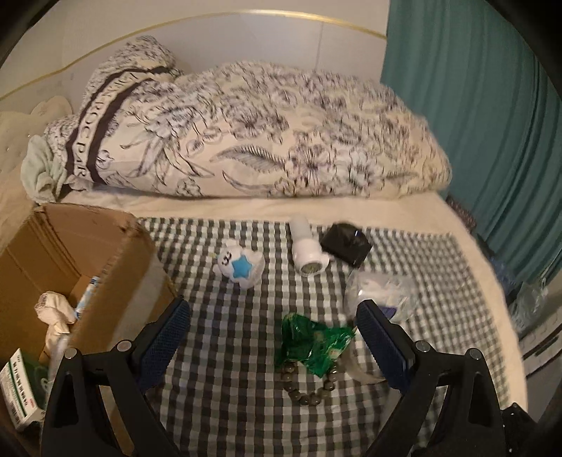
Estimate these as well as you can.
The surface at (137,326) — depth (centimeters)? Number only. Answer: 14.0
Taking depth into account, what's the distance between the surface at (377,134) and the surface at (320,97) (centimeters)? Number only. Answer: 21.1
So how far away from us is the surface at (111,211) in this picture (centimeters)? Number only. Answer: 14.9
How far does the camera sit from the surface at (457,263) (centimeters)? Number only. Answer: 31.5
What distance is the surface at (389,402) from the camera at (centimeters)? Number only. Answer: 17.3
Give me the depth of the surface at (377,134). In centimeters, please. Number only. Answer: 42.8
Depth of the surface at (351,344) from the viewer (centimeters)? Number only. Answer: 23.6
